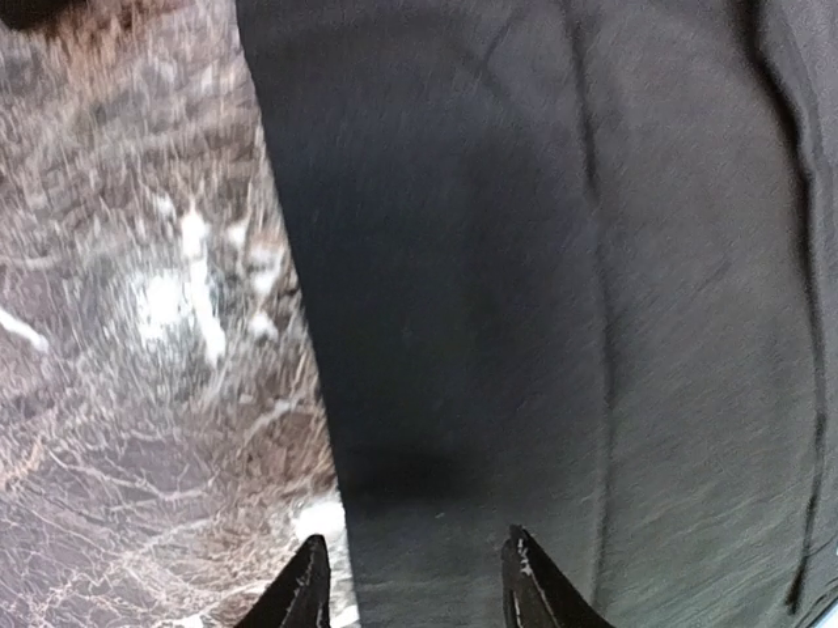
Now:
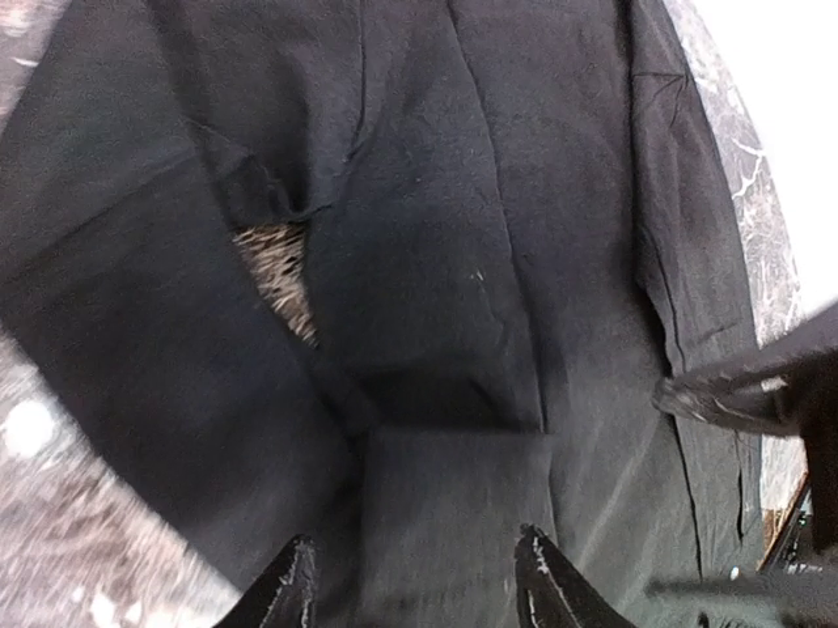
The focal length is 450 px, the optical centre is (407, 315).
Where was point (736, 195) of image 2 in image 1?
out of view
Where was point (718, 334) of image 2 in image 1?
out of view
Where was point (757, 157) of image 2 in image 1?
out of view
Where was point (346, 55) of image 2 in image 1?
out of view
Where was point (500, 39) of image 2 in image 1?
out of view
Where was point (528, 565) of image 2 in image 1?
on the gripper
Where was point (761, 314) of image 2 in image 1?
out of view
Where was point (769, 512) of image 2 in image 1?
out of view
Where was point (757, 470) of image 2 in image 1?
out of view
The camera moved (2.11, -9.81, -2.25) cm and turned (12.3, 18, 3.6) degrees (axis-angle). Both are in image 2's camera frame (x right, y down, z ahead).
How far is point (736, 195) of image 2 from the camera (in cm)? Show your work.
In image 1: out of view, so can't triangulate
Depth ≈ 32.6 cm
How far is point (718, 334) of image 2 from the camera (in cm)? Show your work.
In image 1: out of view, so can't triangulate
Depth ≈ 26.1 cm
